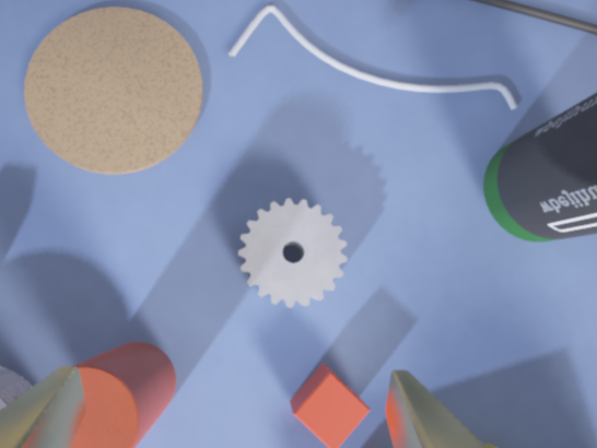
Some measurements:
1. Check: the surface at (x=166, y=281) nearer than 30 cm to camera? Yes or no?
yes
2. I want to know how far the cube at (x=328, y=408) is from the camera.
20.6 cm
3. From the viewpoint of this shot, is the coaster at (x=114, y=91) under 50 cm away? Yes or no?
yes
4. Estimate how far from the lens the gear at (x=313, y=246) is.
21.9 cm
